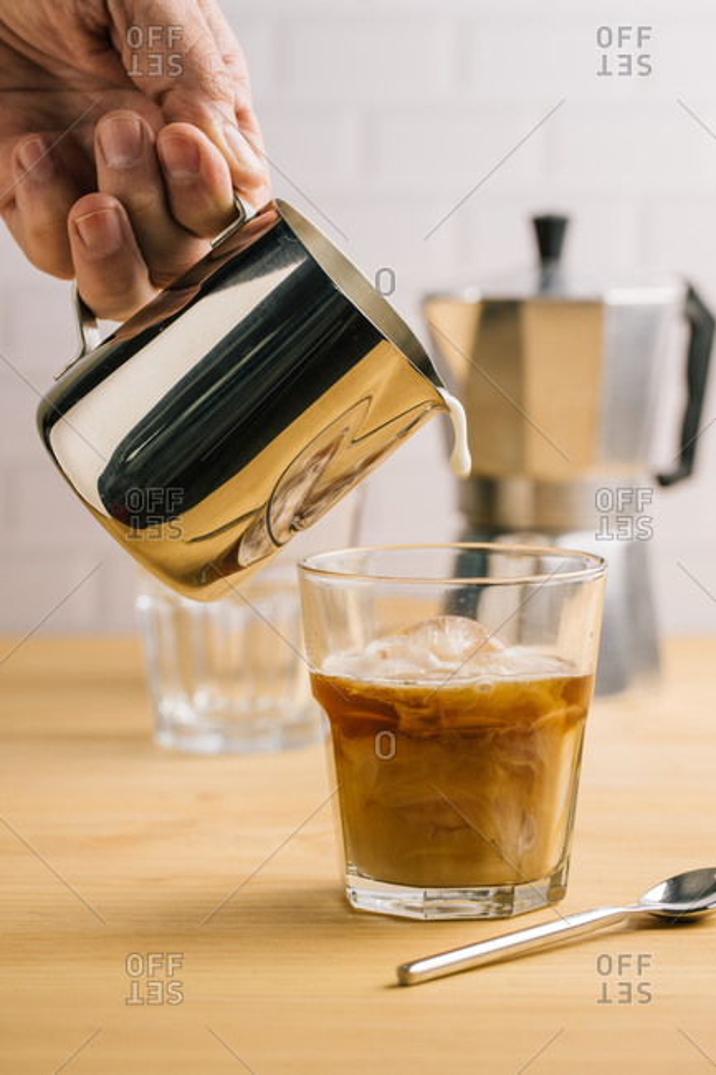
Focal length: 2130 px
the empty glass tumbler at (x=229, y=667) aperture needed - 8.0cm
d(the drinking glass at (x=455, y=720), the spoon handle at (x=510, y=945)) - 6.0cm
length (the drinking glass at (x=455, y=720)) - 9.8cm
